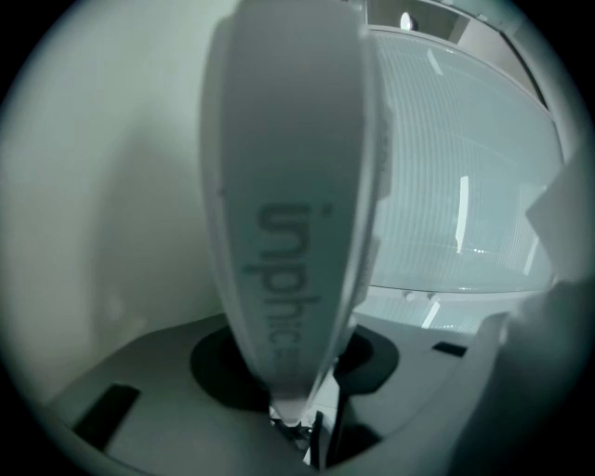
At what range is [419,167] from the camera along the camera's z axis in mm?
303

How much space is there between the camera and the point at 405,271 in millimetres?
375

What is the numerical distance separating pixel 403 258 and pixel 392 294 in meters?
0.13

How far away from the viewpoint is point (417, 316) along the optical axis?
381 millimetres

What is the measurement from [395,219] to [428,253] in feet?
0.52

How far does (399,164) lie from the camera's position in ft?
1.06

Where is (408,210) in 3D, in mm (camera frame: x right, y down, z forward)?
(320, -79, 341)

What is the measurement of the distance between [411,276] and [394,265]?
7.5 centimetres

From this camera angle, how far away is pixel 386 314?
419mm

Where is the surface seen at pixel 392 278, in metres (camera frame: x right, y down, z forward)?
(0.305, 0.131, 0.392)

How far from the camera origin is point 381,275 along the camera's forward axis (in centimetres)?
40.2

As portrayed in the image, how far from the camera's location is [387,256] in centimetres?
38.7

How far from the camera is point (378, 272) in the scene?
15.90 inches

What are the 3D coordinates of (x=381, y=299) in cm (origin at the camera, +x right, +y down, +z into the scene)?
(28.7, 21.3, 41.6)

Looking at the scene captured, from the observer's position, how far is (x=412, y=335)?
1.281ft
